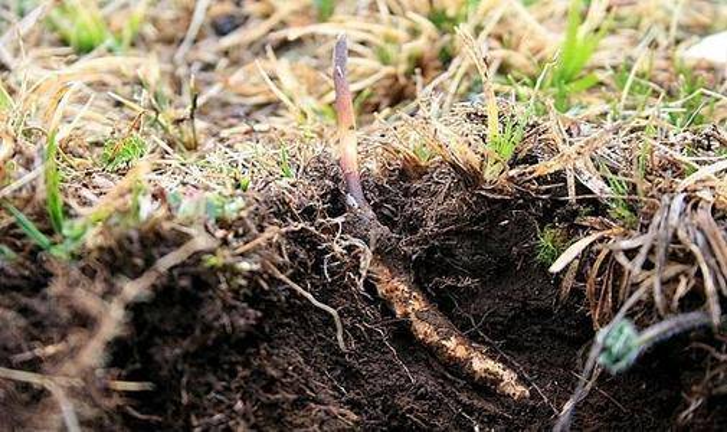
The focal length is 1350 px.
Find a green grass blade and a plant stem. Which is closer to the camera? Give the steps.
Green grass blade: at (53, 186), depth ≈ 26.1 cm
Plant stem: at (347, 126), depth ≈ 29.1 cm
Compare the depths: 26.1 < 29.1
Closer: green grass blade
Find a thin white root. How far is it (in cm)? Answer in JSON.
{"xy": [313, 301], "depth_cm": 26.9}
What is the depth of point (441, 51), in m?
0.400
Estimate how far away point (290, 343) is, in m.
0.273
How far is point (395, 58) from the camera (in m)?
0.399
